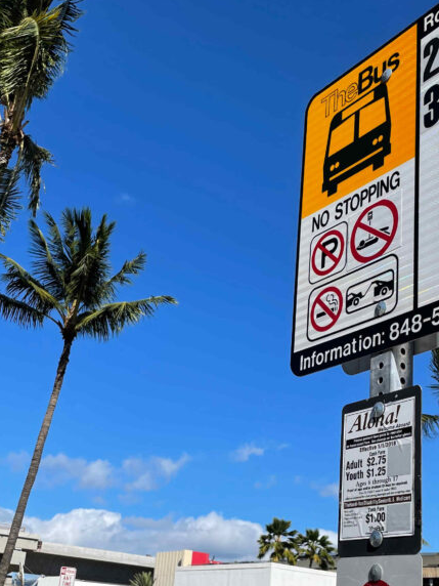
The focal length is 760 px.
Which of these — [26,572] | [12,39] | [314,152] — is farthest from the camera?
[26,572]

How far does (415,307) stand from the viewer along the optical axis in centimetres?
302

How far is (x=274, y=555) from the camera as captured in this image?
5922 centimetres

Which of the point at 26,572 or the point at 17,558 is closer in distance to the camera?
the point at 17,558

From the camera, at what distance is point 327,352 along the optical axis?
3430 mm

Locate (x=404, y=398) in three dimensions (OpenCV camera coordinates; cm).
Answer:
(70, 39, 281)

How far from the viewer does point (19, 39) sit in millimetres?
18400

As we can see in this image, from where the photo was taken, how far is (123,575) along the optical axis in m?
74.2

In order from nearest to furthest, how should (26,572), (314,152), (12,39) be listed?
(314,152)
(12,39)
(26,572)

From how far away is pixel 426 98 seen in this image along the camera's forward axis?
3426 millimetres

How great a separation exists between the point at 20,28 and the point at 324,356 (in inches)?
644

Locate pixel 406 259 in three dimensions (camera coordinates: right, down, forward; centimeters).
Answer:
(78, -14, 318)

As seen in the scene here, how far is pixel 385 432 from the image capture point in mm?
2840

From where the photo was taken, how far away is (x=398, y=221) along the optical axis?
10.8 ft

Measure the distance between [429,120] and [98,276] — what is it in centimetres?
2272

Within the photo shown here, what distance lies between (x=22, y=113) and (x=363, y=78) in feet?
55.0

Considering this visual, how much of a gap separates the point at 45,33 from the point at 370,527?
712 inches

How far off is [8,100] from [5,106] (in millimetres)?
225

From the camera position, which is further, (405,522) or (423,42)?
(423,42)

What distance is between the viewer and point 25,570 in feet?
210

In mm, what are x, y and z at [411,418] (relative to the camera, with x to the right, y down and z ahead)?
(711, 461, 2742)

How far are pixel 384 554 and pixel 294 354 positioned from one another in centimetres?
125

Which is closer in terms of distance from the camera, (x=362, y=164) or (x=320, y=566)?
(x=362, y=164)
